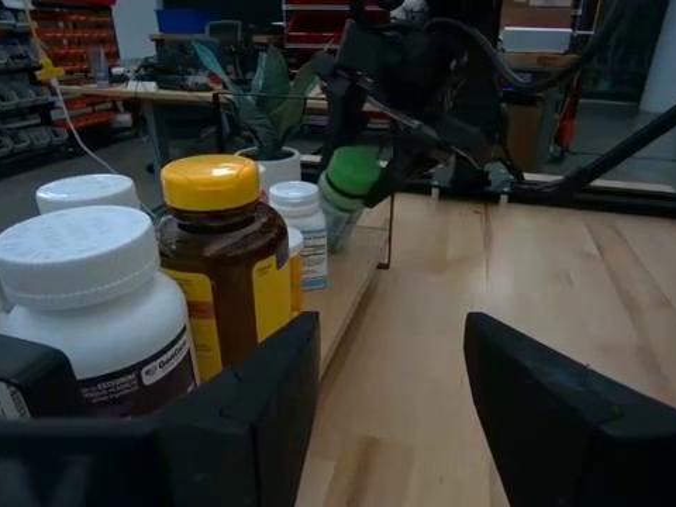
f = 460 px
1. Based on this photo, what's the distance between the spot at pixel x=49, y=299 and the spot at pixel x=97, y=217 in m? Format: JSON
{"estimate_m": 0.04}
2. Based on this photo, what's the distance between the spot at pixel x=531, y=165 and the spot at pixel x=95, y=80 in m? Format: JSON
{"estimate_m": 2.73}
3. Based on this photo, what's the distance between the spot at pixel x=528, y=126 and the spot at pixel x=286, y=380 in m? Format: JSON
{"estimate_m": 2.77}
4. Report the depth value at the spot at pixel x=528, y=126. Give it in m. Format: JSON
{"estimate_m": 2.51}
